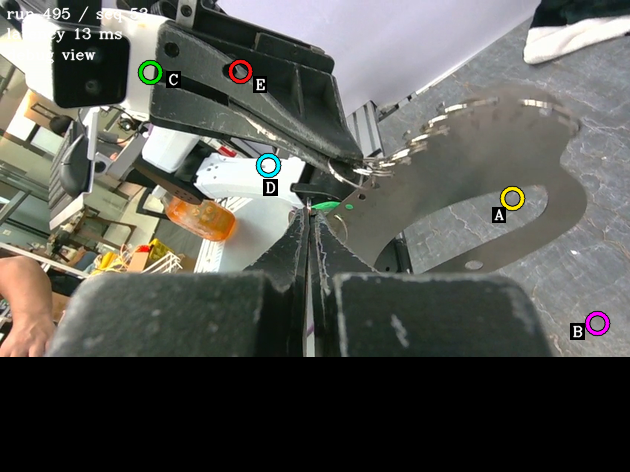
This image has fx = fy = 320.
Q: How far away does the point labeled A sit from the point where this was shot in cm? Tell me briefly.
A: 36.6 centimeters or so.
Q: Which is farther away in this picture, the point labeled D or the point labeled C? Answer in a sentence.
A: I'd go with the point labeled D.
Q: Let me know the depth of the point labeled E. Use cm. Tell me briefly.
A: About 16.4 centimeters from the camera.
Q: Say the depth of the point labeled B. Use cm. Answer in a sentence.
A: It's roughly 26.1 centimeters from the lens.
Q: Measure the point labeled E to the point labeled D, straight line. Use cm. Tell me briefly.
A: Around 29.3 centimeters, point to point.
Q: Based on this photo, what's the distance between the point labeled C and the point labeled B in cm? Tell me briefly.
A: Roughly 38.2 centimeters in a straight line.
